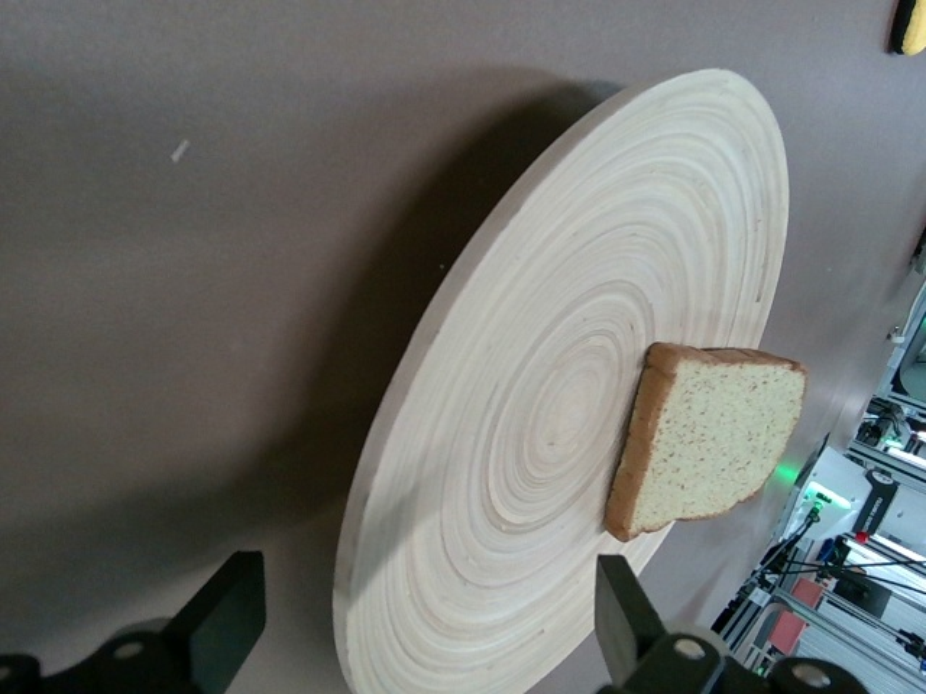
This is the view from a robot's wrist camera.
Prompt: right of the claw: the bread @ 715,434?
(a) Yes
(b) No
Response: a

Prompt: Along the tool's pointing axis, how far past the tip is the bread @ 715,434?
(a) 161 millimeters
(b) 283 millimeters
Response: a

